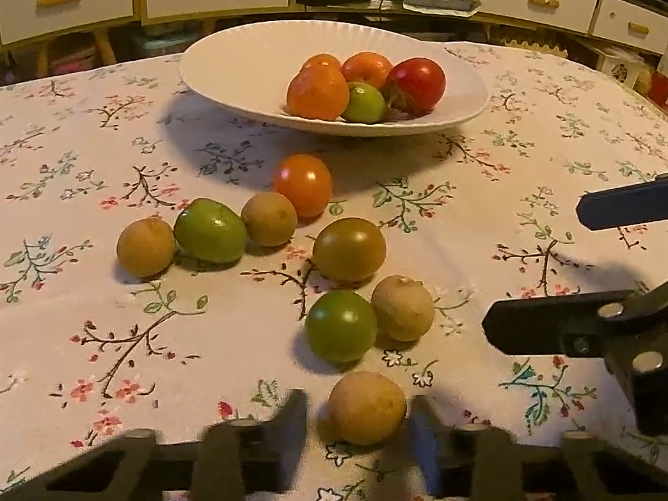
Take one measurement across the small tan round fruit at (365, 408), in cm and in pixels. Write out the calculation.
Real size ≈ 2.4 cm
Opposite edges: (349, 442), (382, 376)
Size in the image = √((382 - 349)² + (442 - 376)²) = 74 px
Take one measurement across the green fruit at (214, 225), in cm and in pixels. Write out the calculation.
Real size ≈ 2.6 cm
Opposite edges: (198, 259), (225, 206)
Size in the image = √((225 - 198)² + (259 - 206)²) = 59 px
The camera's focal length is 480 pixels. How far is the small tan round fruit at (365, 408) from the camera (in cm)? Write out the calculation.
Distance from the camera = focal length × real size / size in the image = 480 × 2.4 / 74 = 15.6 cm
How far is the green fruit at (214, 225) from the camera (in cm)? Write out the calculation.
Distance from the camera = focal length × real size / size in the image = 480 × 2.6 / 59 = 21.2 cm
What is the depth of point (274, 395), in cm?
17.0
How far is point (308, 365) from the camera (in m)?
0.180
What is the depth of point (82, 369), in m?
0.165
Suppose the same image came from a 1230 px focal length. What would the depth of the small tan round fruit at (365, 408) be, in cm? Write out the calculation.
Distance from the camera = focal length × real size / size in the image = 1230 × 2.4 / 74 = 39.9 cm
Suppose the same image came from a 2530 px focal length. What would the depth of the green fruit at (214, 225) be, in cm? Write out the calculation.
Distance from the camera = focal length × real size / size in the image = 2530 × 2.6 / 59 = 111.5 cm
